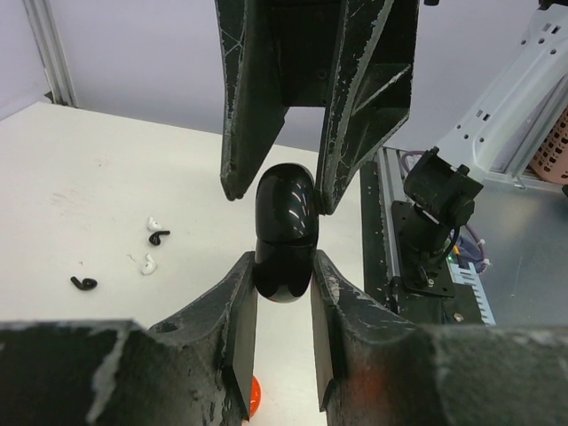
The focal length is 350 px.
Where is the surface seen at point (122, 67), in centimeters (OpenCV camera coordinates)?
(-36.0, -31.2, 74.2)

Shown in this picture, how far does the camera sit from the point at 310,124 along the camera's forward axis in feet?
2.508

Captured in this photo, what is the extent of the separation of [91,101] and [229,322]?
89.9cm

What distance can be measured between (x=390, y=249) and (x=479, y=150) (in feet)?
0.619

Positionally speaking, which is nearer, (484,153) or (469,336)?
(469,336)

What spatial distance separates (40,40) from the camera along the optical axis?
70.7cm

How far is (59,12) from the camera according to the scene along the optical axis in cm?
68.8

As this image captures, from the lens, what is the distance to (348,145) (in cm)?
13.1

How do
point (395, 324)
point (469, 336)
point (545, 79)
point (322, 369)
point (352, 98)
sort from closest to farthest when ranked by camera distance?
point (469, 336) → point (395, 324) → point (322, 369) → point (352, 98) → point (545, 79)

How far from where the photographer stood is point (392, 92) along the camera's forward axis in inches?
6.24

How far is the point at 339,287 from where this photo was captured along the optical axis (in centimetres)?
10.2

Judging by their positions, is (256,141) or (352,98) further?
(256,141)

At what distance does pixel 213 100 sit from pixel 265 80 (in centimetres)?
65.4

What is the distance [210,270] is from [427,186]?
30.0 cm

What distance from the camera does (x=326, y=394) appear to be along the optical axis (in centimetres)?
9.1

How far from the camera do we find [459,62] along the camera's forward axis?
65.4cm

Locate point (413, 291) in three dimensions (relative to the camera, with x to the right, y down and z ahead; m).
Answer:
(0.164, 0.105, 0.457)

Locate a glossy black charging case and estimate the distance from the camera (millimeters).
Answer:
(286, 222), 119 millimeters
